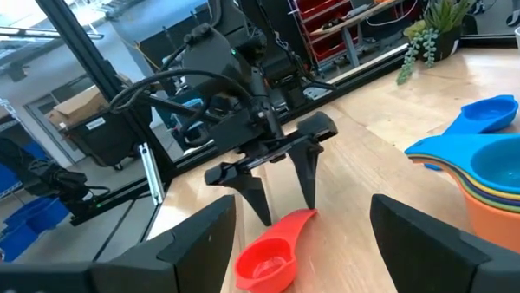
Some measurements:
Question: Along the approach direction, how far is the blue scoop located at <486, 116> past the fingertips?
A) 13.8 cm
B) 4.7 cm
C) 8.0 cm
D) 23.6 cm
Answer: D)

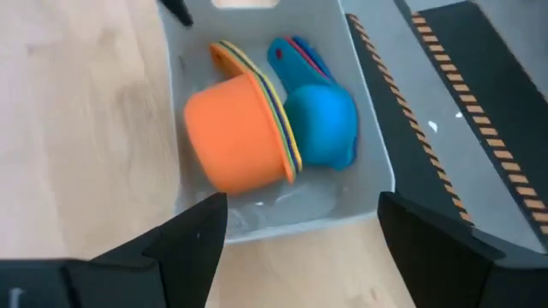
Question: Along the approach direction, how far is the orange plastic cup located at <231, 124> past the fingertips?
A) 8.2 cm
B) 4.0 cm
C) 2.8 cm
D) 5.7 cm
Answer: A)

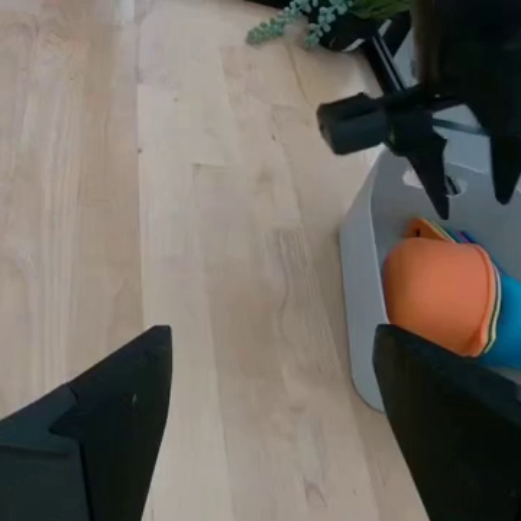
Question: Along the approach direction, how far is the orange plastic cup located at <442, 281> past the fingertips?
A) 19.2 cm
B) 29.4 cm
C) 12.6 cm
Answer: A)

